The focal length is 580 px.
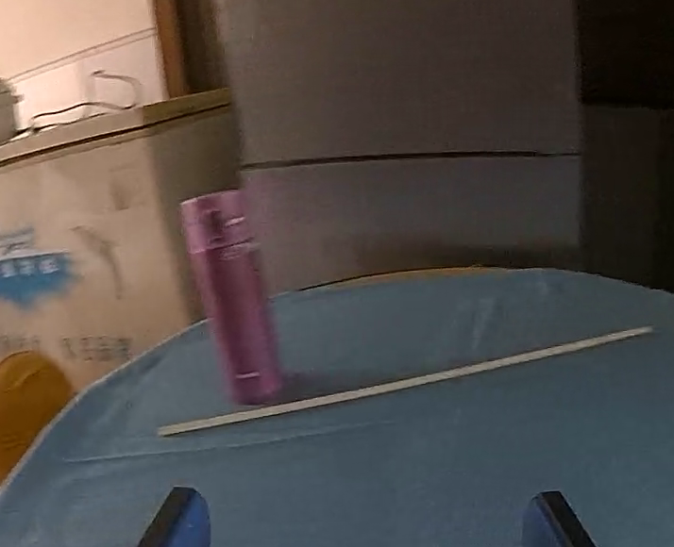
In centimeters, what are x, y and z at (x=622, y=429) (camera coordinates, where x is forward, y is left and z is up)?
(49.1, -27.3, -14.3)

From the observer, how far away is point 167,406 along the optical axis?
0.635m

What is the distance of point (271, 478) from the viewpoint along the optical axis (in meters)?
0.499

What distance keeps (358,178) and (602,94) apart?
88.2cm

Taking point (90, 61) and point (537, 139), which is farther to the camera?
point (90, 61)

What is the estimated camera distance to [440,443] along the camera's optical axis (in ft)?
1.689

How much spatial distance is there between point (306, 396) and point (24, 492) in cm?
32.5

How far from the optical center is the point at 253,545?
1.390 ft

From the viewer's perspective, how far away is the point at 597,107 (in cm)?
137.7

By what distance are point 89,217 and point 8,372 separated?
39.6 cm

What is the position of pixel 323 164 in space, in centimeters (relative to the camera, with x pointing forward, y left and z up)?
(93.9, 2.3, 17.8)

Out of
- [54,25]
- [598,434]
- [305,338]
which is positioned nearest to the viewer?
[598,434]

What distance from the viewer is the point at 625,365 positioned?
0.591 meters

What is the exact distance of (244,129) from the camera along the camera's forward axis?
3.125 ft

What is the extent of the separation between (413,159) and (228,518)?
62.1cm

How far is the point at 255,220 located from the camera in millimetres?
1013

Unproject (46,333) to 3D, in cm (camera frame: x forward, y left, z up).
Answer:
(134.7, 74.2, -13.5)

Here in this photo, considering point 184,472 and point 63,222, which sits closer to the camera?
point 184,472

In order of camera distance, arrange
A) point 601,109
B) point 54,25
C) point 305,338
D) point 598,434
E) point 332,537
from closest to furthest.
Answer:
point 332,537, point 598,434, point 305,338, point 601,109, point 54,25

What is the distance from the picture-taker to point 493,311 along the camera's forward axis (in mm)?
749

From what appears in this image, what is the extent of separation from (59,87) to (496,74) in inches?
64.18

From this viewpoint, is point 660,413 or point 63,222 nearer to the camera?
point 660,413

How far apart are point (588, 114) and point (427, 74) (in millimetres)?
768
